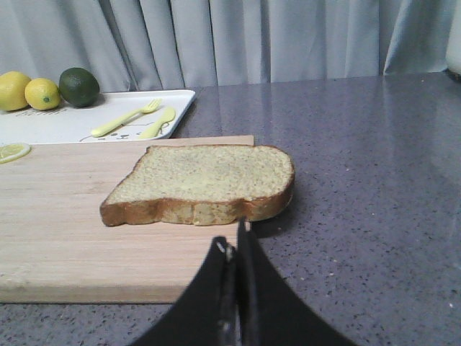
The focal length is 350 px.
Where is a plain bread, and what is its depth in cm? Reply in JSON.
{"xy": [204, 184], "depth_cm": 27.4}
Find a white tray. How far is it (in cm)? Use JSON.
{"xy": [72, 122], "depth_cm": 56.6}
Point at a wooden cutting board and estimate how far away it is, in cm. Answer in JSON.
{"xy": [65, 231], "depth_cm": 26.4}
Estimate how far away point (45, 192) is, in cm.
32.3
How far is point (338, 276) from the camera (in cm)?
22.4
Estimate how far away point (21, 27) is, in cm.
72.6
